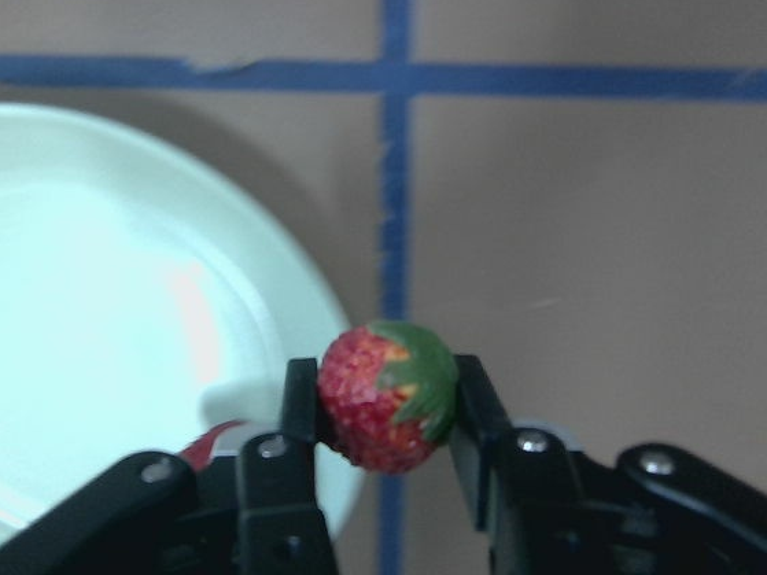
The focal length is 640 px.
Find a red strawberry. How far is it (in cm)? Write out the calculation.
Position in the image: (387, 375)
Edges: (388, 321), (388, 472)
Size in the image = 472 - 321 = 151 px
Physical size ≈ 3.0 cm
Distance from the camera = focal length × physical size / size in the image = 640 × 3.0 / 151 = 12.7 cm
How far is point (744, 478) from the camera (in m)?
0.229
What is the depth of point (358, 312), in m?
0.217
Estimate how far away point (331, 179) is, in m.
0.203
